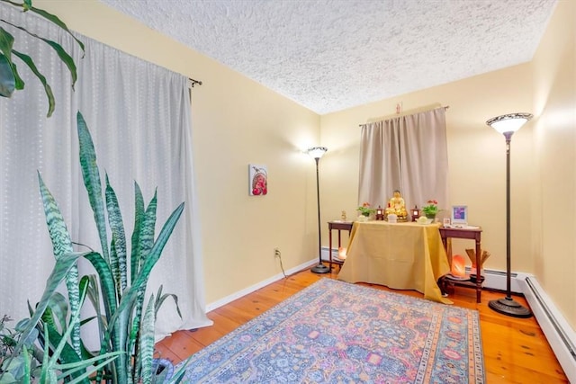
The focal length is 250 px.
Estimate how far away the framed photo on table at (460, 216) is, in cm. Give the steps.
Edge pixels: (459, 205), (459, 224)
Real size ≈ 20.7 cm
Size in pixels = 224 - 205 = 19 px
Distance from the camera = focal length * real size / size in pixels = 250 * 20.7 / 19 = 272.4 cm
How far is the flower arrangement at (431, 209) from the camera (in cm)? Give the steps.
Edge pixels: (430, 199), (430, 218)
Real size ≈ 21.1 cm
Size in pixels = 218 - 199 = 19 px
Distance from the camera = focal length * real size / size in pixels = 250 * 21.1 / 19 = 277.6 cm
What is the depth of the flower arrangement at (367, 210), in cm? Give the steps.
Edge pixels: (359, 213), (371, 206)
Real size ≈ 18.7 cm
Size in pixels = sqrt((371 - 359)^2 + (213 - 206)^2) = 14 px
Distance from the camera = focal length * real size / size in pixels = 250 * 18.7 / 14 = 333.9 cm
